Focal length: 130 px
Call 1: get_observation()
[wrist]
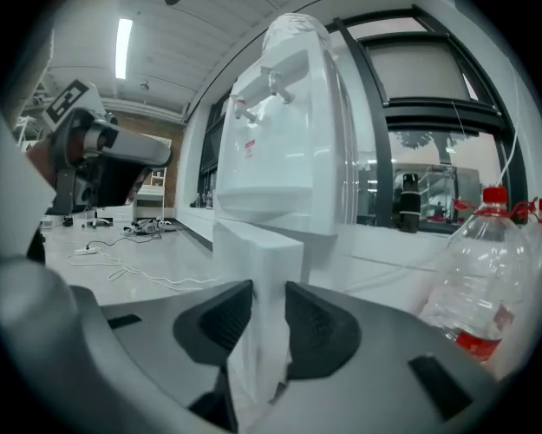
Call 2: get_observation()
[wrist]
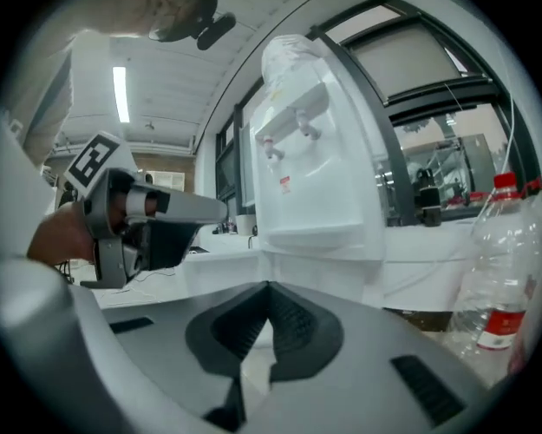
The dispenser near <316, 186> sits 25 cm from the camera.
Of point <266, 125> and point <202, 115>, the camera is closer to point <266, 125>.
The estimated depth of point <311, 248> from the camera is 23 cm.
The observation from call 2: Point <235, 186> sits 176 cm from the camera.
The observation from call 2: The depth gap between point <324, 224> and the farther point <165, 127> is 187 cm.
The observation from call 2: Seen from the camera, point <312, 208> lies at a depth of 26 cm.
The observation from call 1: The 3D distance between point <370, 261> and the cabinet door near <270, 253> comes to 42 cm.
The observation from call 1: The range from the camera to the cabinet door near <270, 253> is 10 cm.
